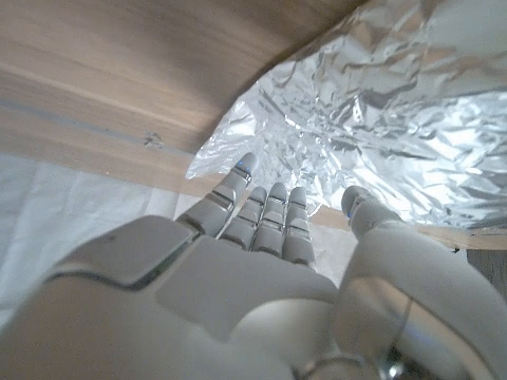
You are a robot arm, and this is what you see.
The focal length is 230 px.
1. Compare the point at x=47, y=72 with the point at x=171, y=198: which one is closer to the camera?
It looks like the point at x=47, y=72 is nearer.
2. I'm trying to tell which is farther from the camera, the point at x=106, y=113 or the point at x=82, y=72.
Looks like the point at x=106, y=113.
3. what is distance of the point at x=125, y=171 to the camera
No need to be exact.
18 inches or so.
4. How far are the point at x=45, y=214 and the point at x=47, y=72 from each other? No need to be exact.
Estimated: 15 inches.
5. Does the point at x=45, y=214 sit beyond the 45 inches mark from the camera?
nope
